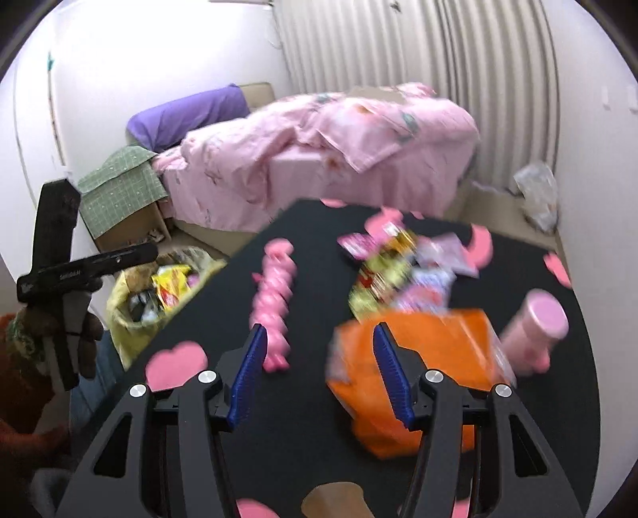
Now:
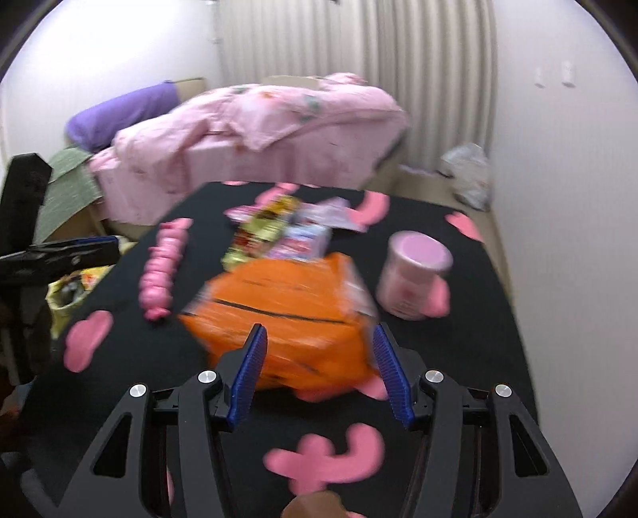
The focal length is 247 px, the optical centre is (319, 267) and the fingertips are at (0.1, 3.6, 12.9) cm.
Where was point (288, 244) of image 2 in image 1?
[419, 292]
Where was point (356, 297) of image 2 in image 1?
[502, 366]
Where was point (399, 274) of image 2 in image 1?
[528, 338]
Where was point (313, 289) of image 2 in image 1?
[458, 352]
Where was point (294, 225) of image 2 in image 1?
[418, 267]
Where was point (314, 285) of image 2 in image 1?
[459, 348]
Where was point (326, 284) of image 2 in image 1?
[470, 347]
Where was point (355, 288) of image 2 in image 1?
[501, 356]
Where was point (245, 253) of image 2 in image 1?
[372, 298]
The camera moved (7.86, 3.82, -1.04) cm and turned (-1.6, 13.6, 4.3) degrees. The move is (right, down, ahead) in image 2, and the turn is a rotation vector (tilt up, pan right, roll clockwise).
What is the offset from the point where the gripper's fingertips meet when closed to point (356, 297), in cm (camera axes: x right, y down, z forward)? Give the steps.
Same point in image 1: (502, 366)
Lens distortion: too large to triangulate
Depth by eye ≈ 17.5 cm
Right of the camera = (x - centre x) × depth / focal length = (356 - 319) × 17.5 / 247 = 2.6 cm
Down from the camera = (y - centre y) × depth / focal length = (297 - 267) × 17.5 / 247 = 2.1 cm
Offset = (right, down, depth) - fingertips = (2.6, 2.1, 17.5) - (0.1, 3.6, 12.9) = (2.5, -1.5, 4.6) cm
Would the fingertips close on that exact spot? no
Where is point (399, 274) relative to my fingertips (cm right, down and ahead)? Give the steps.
Same point in image 1: (528, 338)
Lens distortion: too large to triangulate
Depth by eye ≈ 20.2 cm
Right of the camera ≈ 6.8 cm
Down from the camera ≈ 0.6 cm
Offset = (right, down, depth) - fingertips = (6.8, 0.6, 20.2) - (0.1, 3.6, 12.9) = (6.7, -3.0, 7.3) cm
Would the fingertips close on that exact spot? no
